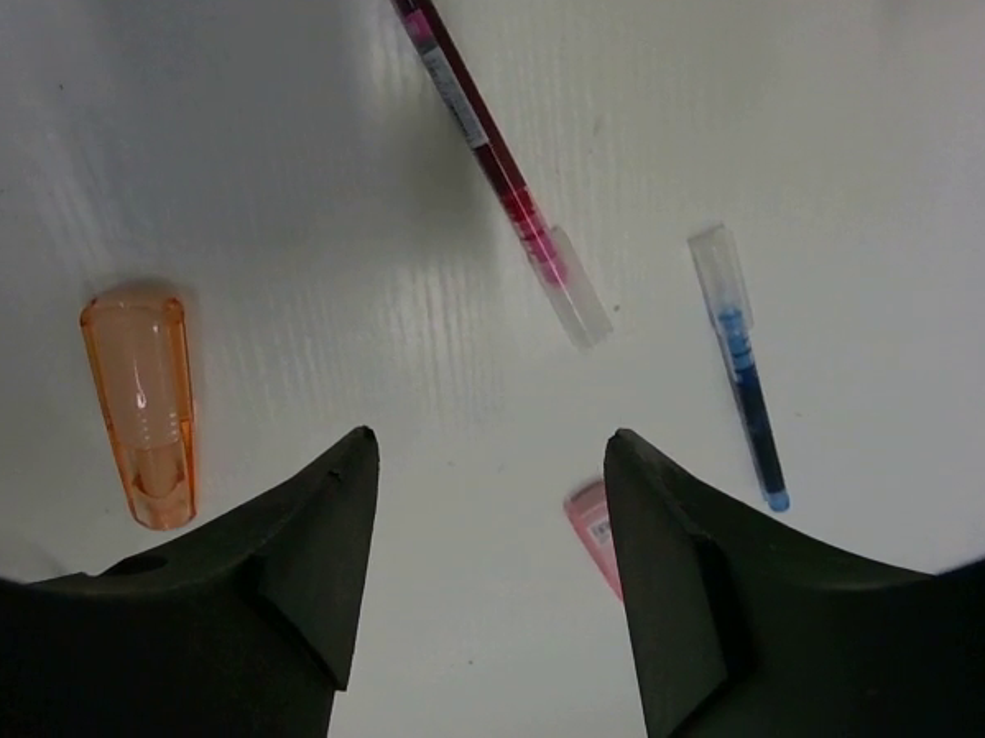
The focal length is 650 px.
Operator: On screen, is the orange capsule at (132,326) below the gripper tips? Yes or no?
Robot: No
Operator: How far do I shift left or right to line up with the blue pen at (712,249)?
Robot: 0.080 metres to the right
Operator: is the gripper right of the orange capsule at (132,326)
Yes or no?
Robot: Yes
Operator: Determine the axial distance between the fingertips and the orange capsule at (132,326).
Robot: 0.049 metres
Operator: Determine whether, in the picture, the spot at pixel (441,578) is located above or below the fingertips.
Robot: Below
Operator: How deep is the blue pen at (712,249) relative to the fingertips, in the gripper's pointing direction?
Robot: 0.101 metres
